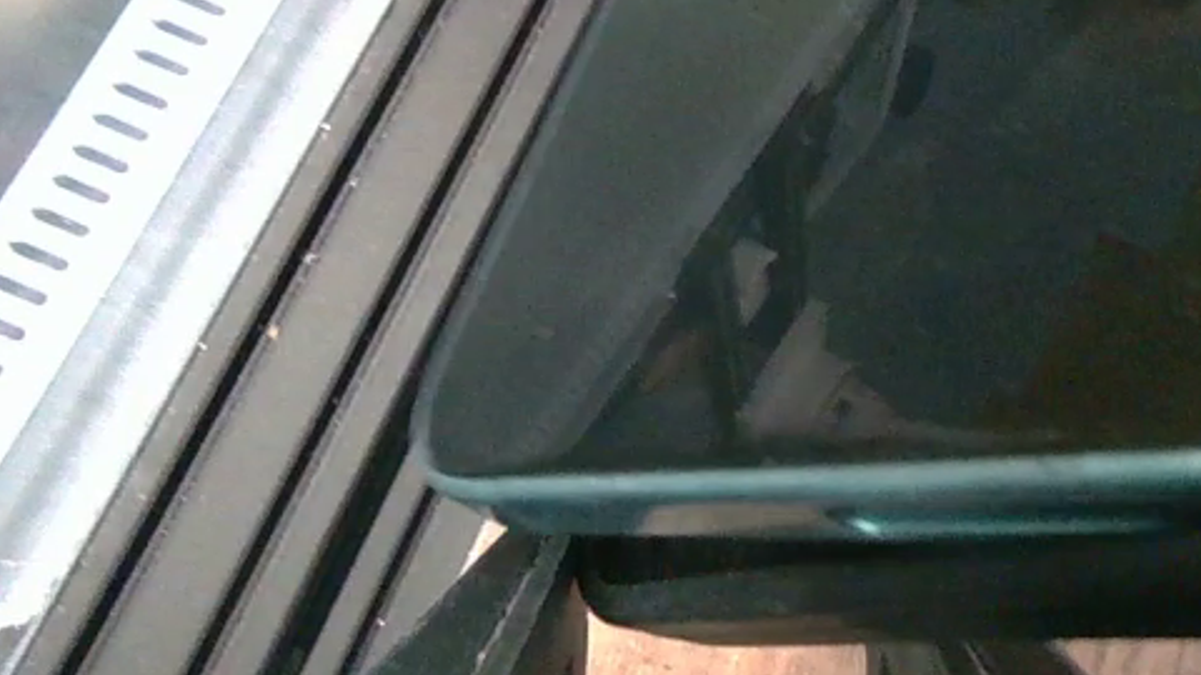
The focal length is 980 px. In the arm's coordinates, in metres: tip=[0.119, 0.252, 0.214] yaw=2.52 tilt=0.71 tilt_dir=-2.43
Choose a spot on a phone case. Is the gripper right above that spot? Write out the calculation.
Phone case: pixel (1044, 586)
Going straight down, the gripper lands at: (729, 567)
Offset right in the image ≈ 0.010 m
Offset up in the image ≈ 0.003 m
Image right, in the arm's axes = (cos(yaw), sin(yaw)) = (cos(2.52), sin(2.52)) = (-0.813, 0.582)
Image up, in the arm's axes = (-sin(yaw), cos(yaw)) = (-0.582, -0.813)
Move = offset right × image right + offset up × image up = 0.010 × (-0.813, 0.582) + 0.003 × (-0.582, -0.813) = (-0.010, 0.003) m
New position = tip + move = (0.119, 0.252) + (-0.010, 0.003) = (0.109, 0.255) m
Distance to move = √((-0.010)² + 0.003²) = 0.010 m
Lined up (within 0.02 m)? 0.010 < 0.02, so yes
